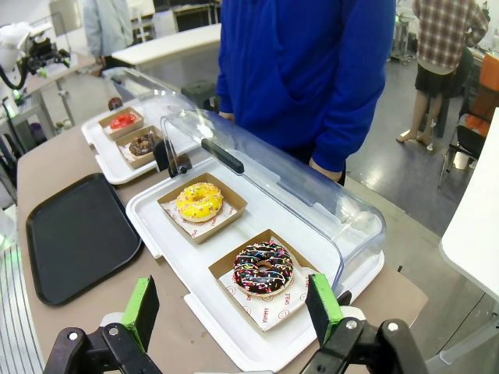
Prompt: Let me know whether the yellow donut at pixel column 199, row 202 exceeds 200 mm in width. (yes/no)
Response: no

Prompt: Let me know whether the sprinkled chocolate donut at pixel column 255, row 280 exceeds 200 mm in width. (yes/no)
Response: no

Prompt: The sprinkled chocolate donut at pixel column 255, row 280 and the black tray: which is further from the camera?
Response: Between the sprinkled chocolate donut at pixel column 255, row 280 and the black tray, the greater distance from the camera belongs to the black tray.

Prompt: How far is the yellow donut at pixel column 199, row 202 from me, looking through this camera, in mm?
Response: The yellow donut at pixel column 199, row 202 is at a depth of 549 mm.

